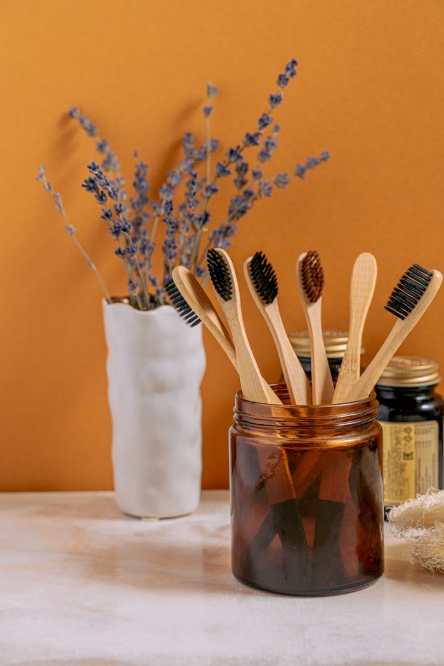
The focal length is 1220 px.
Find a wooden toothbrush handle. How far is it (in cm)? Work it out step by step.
Location: (357, 321)
Edge pixels: (342, 401), (368, 252)
Size in the image = sqrt((368 - 342)**2 + (401 - 252)**2) = 151 px
Real size ~ 9.0 cm
Depth = focal length * real size / size in the image = 1220 * 9.0 / 151 = 72.7 cm
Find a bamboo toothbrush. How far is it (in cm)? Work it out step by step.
Location: (257, 394)
Edge pixels: (217, 248), (300, 564)
Size in the image = sqrt((300 - 217)**2 + (564 - 248)**2) = 327 px
Real size ~ 18.4 cm
Depth = focal length * real size / size in the image = 1220 * 18.4 / 327 = 68.6 cm
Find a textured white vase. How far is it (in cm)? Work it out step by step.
Location: (155, 409)
Edge pixels: (149, 311), (161, 517)
Size in the image = sqrt((161 - 149)**2 + (517 - 311)**2) = 206 px
Real size ~ 13.6 cm
Depth = focal length * real size / size in the image = 1220 * 13.6 / 206 = 80.5 cm
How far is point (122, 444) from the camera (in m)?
0.81
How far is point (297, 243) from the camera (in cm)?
84.5
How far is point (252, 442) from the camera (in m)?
0.69
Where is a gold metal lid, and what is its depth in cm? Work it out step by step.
Location: (328, 342)
Edge pixels: (290, 342), (363, 348)
Size in the image = sqrt((363 - 290)**2 + (348 - 342)**2) = 73 px
Real size ~ 4.8 cm
Depth = focal length * real size / size in the image = 1220 * 4.8 / 73 = 80.2 cm
